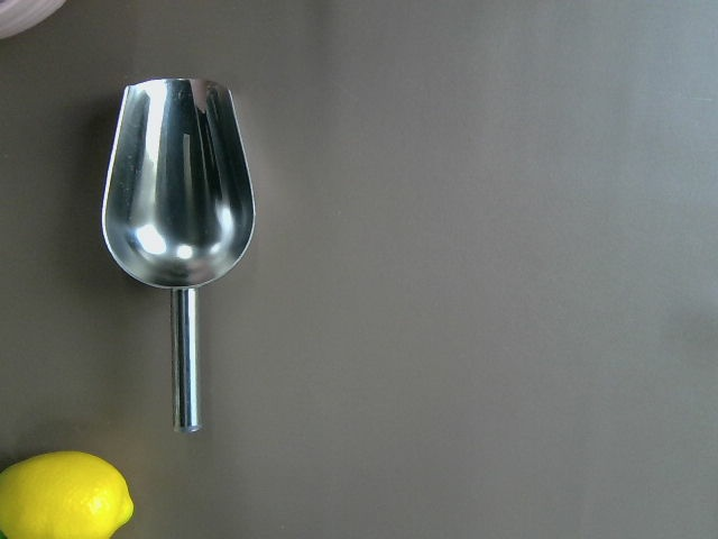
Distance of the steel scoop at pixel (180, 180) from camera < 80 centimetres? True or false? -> true
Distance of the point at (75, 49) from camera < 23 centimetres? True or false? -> false
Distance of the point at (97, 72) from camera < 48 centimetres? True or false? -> true
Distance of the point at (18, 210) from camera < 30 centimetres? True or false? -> false
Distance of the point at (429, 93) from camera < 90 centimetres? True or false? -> true
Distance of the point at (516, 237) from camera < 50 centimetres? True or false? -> true
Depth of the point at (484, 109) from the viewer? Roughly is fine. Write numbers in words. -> forty centimetres
